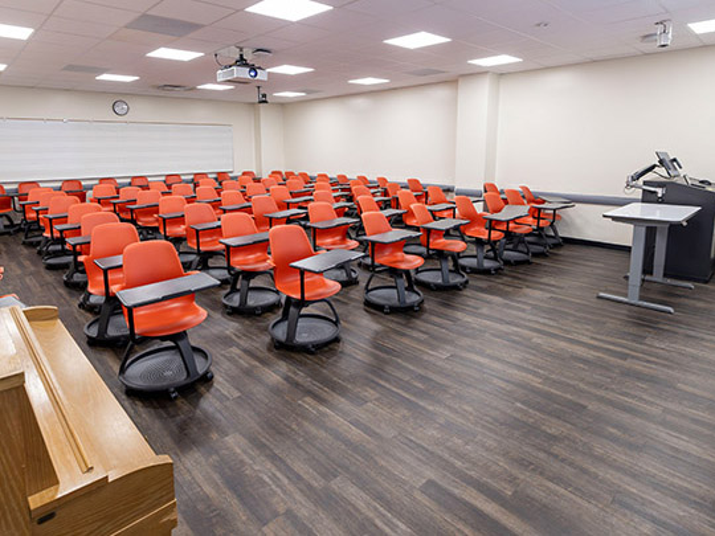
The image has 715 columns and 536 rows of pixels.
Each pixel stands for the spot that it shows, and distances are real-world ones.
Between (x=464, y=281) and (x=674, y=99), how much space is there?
166 inches

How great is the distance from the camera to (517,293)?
18.1 feet

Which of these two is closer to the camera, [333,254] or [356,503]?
[356,503]

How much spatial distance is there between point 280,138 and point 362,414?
11764mm

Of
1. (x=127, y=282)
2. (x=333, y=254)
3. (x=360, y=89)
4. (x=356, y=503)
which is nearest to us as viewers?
(x=356, y=503)

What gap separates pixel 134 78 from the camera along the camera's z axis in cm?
842

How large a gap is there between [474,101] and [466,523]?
7926mm

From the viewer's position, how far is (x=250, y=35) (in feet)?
17.6

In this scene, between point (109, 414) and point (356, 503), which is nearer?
point (109, 414)

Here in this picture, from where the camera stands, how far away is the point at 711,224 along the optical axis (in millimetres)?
5805

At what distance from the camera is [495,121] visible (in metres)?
8.90

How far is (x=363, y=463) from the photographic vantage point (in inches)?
99.3

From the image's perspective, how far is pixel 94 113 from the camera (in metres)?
10.2

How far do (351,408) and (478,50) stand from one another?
5453 millimetres

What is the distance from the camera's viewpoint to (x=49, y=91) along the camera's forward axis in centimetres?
954

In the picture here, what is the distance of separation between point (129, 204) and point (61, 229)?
9.65ft

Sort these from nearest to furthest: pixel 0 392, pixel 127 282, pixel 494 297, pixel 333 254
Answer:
pixel 0 392, pixel 127 282, pixel 333 254, pixel 494 297

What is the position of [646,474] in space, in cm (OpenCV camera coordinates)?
(146, 105, 253)

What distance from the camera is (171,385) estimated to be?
10.2 ft

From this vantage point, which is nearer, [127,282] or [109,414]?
[109,414]

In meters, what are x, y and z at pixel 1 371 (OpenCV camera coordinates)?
(-0.56, 0.16, 0.72)

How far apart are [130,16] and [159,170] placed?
7.30m

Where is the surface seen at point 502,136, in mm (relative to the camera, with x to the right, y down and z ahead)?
(2629, -2395, 8940)
